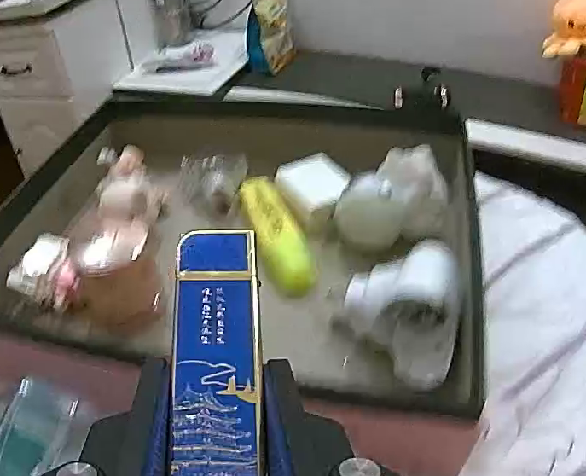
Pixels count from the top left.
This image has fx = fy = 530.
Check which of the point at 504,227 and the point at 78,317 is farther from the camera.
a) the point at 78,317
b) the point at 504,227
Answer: b
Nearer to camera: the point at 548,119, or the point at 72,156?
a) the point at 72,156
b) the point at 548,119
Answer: a
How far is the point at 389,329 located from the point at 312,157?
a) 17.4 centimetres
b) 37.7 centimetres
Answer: a
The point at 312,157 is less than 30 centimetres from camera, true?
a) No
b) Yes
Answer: a
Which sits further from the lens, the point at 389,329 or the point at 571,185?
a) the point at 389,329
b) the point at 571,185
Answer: b
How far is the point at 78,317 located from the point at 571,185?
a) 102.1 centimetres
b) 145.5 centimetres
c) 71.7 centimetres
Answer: a
